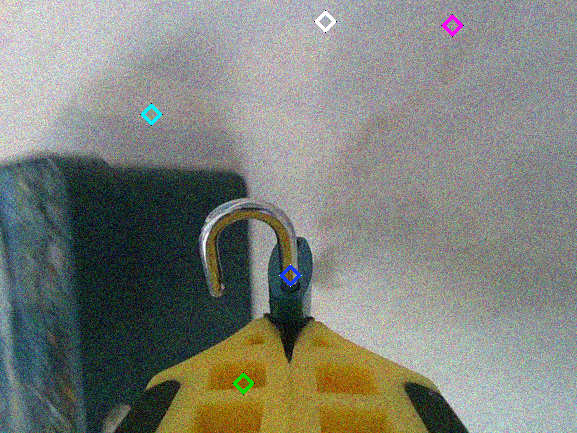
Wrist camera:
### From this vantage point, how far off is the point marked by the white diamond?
Approximately 127 millimeters

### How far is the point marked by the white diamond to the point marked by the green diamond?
Approximately 120 millimeters

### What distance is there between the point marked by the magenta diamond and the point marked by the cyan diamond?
Approximately 149 millimeters

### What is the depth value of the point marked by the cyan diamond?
Approximately 190 millimeters

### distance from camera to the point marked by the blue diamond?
Approximately 88 millimeters

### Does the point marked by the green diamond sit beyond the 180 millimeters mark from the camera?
No

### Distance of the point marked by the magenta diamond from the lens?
Approximately 103 millimeters

